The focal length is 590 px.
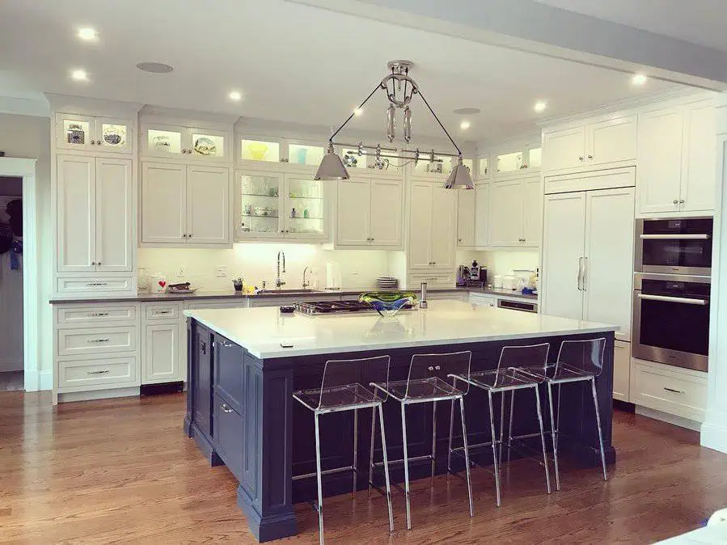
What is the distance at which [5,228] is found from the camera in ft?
20.8

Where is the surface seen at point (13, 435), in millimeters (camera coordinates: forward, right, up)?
(4314, -2554, -1189)

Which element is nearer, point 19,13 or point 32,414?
point 19,13

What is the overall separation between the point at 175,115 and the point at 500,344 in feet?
12.8

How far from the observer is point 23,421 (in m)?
4.65

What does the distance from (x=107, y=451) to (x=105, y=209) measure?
236 cm

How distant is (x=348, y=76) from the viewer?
4.50m

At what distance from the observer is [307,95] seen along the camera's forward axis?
16.7ft

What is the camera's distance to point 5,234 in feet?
20.7

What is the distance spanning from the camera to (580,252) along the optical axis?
17.9 ft

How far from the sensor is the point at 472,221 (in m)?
7.33

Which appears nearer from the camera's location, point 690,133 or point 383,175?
point 690,133

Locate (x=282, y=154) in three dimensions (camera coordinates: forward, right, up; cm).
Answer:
(631, -86, 126)

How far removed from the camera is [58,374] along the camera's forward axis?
5.19 meters

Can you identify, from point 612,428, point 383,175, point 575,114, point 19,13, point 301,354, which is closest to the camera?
point 301,354

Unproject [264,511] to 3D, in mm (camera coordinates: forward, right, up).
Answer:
(2881, -481, -1164)

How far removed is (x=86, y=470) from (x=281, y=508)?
152 centimetres

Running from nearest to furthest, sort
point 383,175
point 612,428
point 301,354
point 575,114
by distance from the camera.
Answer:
point 301,354
point 612,428
point 575,114
point 383,175

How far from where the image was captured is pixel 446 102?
5.20 meters

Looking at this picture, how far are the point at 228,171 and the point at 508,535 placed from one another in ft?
14.4

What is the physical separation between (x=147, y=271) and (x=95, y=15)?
10.4 feet

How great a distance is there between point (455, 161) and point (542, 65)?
3202 mm

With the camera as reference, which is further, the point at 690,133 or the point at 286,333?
the point at 690,133
